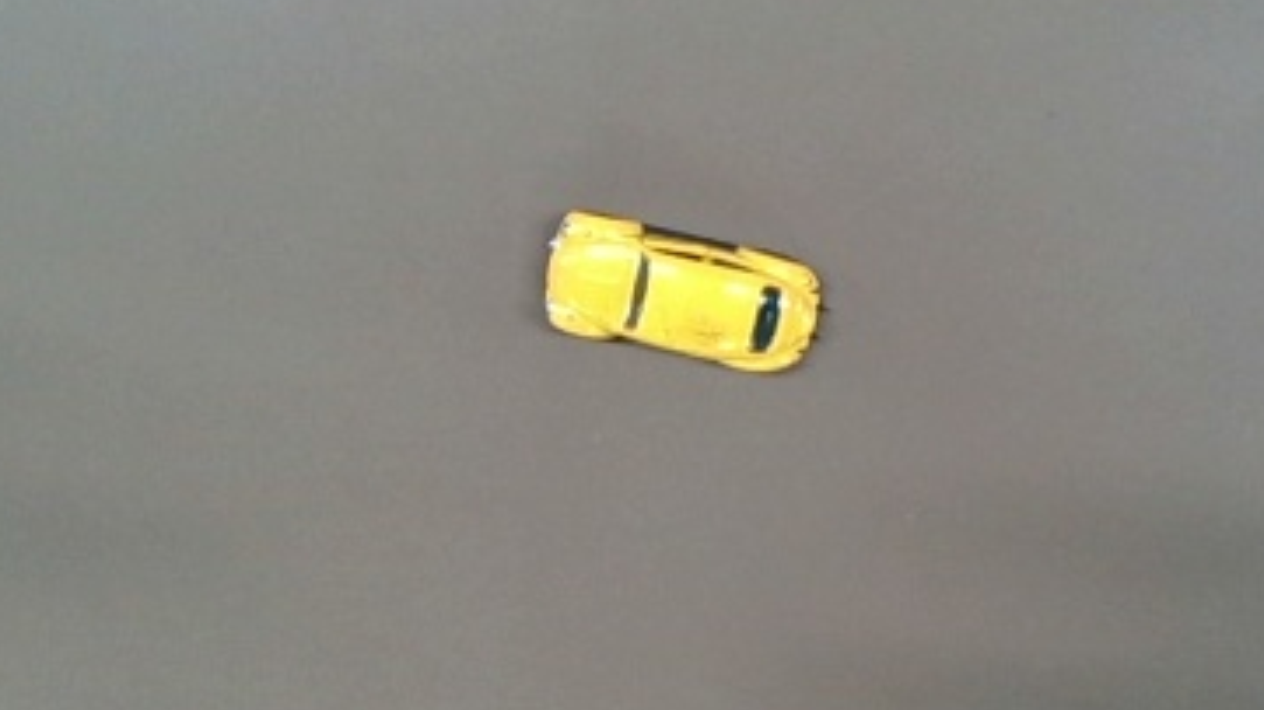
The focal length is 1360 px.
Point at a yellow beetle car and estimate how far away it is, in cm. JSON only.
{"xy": [698, 299], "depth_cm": 51.0}
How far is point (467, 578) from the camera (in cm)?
57.4
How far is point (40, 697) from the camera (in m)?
0.591
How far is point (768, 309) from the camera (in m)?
0.513
